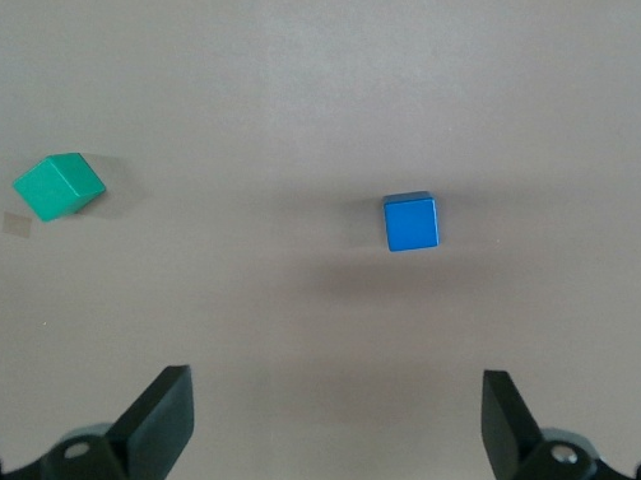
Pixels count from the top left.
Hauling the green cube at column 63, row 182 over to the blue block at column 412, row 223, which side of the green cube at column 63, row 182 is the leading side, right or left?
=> right
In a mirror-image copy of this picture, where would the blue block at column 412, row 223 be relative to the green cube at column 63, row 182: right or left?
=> left
